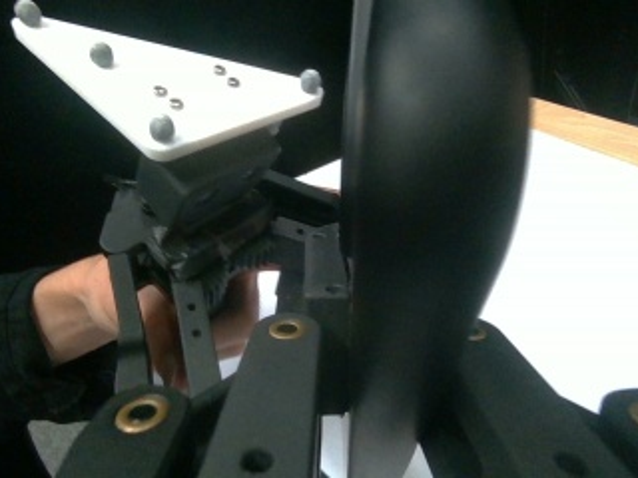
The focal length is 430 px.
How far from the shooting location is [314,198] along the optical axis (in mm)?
187

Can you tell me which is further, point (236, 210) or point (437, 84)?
point (236, 210)

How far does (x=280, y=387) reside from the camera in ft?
0.20

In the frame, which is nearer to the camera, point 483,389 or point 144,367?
point 483,389

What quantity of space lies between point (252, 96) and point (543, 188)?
370 mm

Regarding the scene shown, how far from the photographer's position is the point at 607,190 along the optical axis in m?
0.40

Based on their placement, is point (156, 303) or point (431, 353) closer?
point (431, 353)

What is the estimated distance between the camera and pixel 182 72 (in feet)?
0.45

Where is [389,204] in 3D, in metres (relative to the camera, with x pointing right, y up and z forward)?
(0.007, 0.003, 0.041)

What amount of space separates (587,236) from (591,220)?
0.02 meters

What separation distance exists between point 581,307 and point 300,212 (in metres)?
0.24

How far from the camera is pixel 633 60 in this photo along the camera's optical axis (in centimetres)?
123.6

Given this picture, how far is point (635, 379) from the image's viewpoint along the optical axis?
0.857ft

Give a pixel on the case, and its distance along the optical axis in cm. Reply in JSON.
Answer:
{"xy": [429, 200], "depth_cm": 3.9}

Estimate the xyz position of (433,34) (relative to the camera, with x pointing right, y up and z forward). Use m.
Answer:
(0.009, 0.017, 0.036)

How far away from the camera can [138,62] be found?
136mm

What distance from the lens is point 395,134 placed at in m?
0.04

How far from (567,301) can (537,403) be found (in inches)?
11.73
